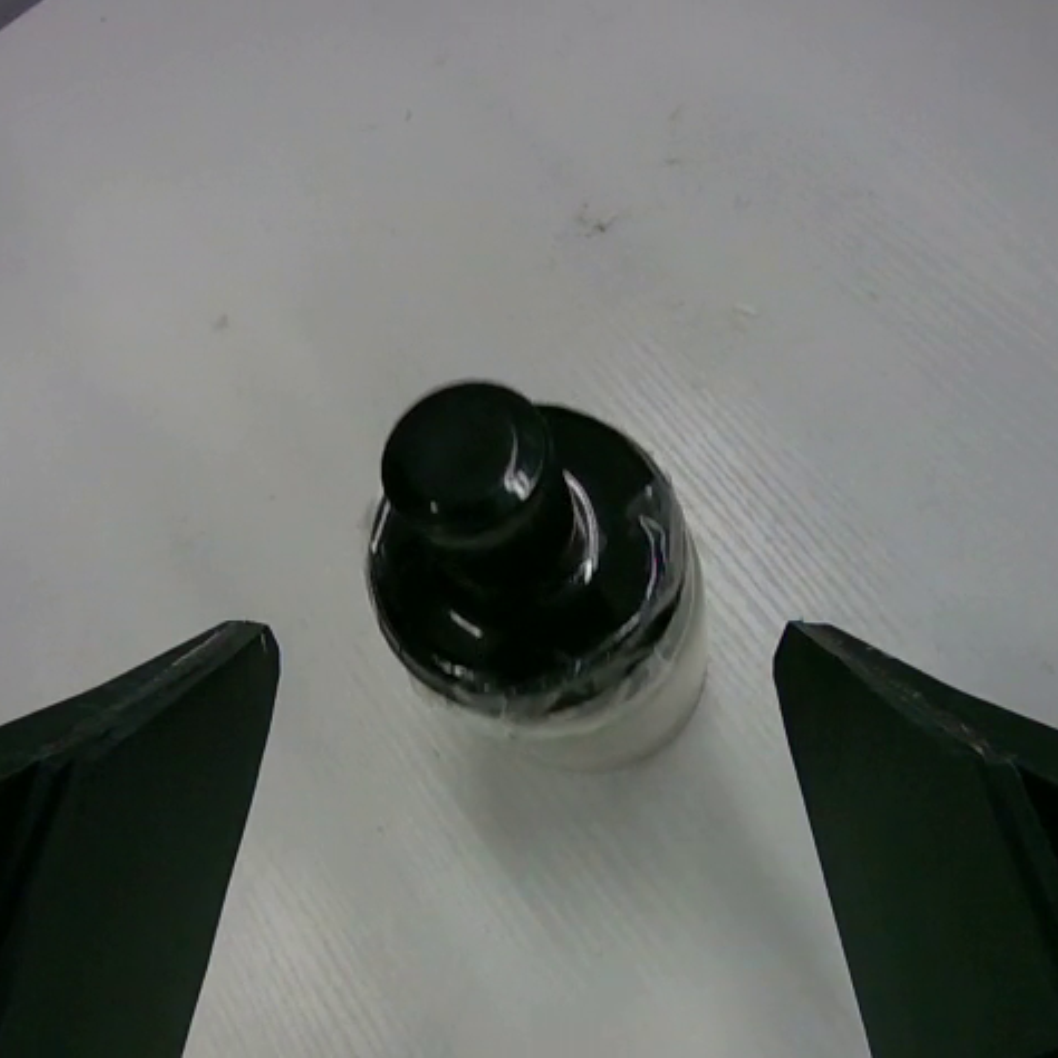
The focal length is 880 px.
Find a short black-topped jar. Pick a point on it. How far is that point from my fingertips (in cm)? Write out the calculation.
Where the fingertips would meet: at (521, 642), depth: about 14.9 cm
Short black-topped jar: at (530, 576), depth: about 13.3 cm
Forward = object depth - fingertip depth = 13.3 - 14.9 = -1.6 cm
Right of the fingertips: about 0.1 cm
Down from the fingertips: about -1.2 cm
Distance = sqrt(forward^2 + right^2 + down^2) = sqrt((-1.6)^2 + 0.1^2 + (-1.2)^2) = 2.0 cm
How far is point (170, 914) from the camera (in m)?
0.109
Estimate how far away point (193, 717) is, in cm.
11.6
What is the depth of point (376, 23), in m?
0.357
